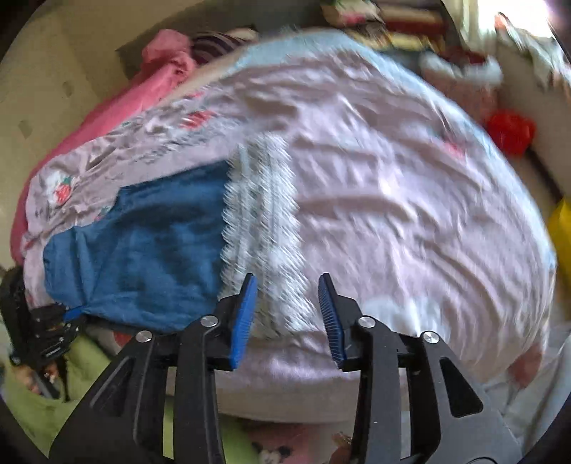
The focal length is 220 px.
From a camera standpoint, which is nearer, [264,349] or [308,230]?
[264,349]

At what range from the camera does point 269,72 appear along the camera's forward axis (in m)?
0.486

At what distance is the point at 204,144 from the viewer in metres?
0.339

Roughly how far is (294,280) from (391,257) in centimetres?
8.1

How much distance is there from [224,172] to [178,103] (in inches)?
19.68

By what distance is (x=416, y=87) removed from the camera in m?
0.310

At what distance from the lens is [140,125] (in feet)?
1.779

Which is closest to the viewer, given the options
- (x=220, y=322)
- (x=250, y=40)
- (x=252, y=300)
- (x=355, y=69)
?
(x=220, y=322)

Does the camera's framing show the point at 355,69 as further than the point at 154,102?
No

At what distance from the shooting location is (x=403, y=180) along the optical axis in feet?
0.653

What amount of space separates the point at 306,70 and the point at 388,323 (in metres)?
0.563

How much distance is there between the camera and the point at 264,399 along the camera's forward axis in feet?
0.468

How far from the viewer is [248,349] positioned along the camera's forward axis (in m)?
0.162

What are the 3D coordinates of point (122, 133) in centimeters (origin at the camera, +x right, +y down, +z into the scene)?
(-54.5, -31.8, 54.1)

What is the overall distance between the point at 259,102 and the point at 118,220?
1.047 ft

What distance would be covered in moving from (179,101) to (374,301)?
718 mm

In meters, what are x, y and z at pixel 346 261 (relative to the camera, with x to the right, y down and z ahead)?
(0.050, 0.026, 0.171)

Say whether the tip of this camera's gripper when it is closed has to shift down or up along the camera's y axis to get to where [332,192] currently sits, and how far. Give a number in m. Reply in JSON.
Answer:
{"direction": "up", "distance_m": 0.070}

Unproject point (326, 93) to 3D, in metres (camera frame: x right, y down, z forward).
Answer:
(0.069, -0.225, 0.314)

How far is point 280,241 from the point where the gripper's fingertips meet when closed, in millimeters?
55

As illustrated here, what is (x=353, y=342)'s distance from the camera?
67 millimetres

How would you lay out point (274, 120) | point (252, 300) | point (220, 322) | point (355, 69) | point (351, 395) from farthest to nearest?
1. point (355, 69)
2. point (274, 120)
3. point (351, 395)
4. point (252, 300)
5. point (220, 322)

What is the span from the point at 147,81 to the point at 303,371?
49.25 inches

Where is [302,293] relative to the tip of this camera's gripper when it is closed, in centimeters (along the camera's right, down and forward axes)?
(1.2, 1.4, 3.5)

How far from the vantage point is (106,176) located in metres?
0.406

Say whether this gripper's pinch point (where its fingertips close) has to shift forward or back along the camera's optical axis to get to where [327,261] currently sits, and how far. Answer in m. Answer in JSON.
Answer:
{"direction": "forward", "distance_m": 0.045}

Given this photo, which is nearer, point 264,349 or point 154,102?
point 264,349
